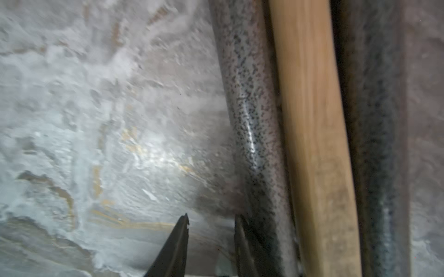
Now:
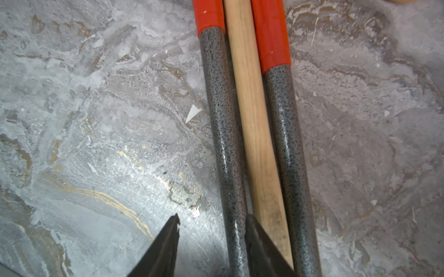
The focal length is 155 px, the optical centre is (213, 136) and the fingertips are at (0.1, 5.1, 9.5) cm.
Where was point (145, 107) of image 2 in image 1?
[208, 92]
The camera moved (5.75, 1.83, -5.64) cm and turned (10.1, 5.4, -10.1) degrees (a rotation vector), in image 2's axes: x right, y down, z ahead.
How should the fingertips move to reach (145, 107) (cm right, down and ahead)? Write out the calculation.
Same point in image 1: (208, 92)
Lens distortion: small
Corrected for the turn = (208, 92) rotated by (-10.1, -5.4, 10.1) degrees = (199, 119)
Parallax in x = 199 - 145 = 54 px
Pixels from centre = 199 - 213 = -14 px
Depth = (focal length × move right - pixels from centre × move ahead) / parallax = (155 × 5.75 - (-14) × (-5.64)) / 54 = (891.25 - 78.96) / 54 = 812.29 / 54 = 15.0 cm
Right of the camera ≈ -6.5 cm
Down from the camera ≈ -2.6 cm
From the fingertips = (right, down, depth) - fingertips = (-6.5, -2.6, 15.0) - (0.1, 5.1, 9.5) = (-6.6, -7.7, 5.5) cm
Between the fingers? no
